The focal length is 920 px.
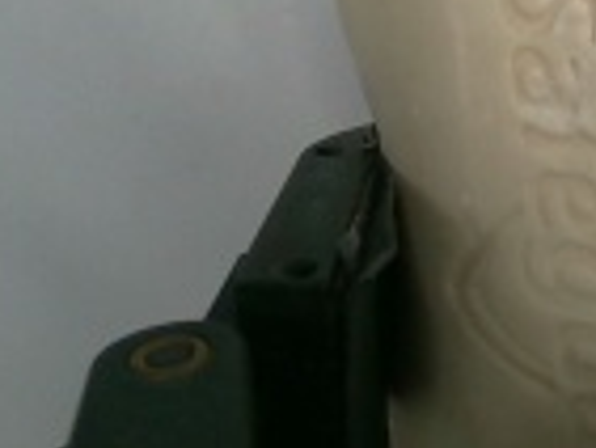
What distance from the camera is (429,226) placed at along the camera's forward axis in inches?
3.18

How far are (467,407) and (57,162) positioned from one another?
9.4cm

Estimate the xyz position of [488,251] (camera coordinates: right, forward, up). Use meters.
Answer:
(0.016, 0.076, -0.002)

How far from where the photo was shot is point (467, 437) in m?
0.080

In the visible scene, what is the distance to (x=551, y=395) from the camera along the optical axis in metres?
0.076

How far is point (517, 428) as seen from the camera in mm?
77

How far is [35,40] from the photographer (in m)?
0.153

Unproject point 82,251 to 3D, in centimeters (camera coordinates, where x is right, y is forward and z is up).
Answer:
(-3.2, 15.5, -0.4)

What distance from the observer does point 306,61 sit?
0.478 feet

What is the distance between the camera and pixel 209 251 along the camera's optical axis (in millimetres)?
151

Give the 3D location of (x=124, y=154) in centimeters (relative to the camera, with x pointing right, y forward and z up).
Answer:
(-2.6, 15.2, 1.1)

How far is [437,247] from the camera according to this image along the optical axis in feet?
0.262

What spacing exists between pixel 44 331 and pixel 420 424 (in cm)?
8.7

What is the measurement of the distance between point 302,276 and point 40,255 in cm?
9.1

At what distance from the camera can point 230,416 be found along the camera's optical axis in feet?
0.215

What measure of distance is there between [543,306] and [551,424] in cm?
1.0
